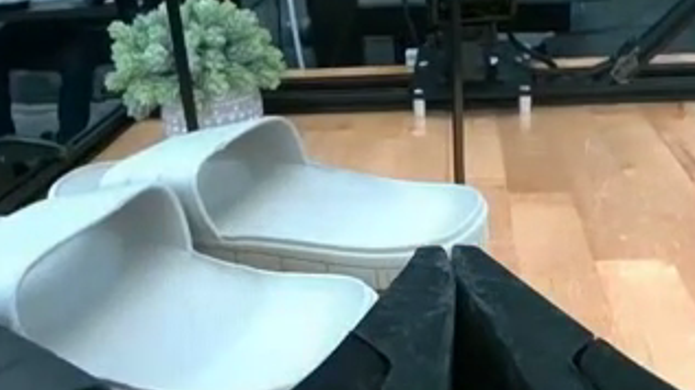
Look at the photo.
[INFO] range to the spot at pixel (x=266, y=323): 33 centimeters
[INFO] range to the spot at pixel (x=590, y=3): 96 centimeters
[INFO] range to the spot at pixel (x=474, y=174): 58 centimeters
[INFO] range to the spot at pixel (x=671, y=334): 37 centimeters
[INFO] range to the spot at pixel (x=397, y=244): 34 centimeters
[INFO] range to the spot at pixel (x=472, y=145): 64 centimeters
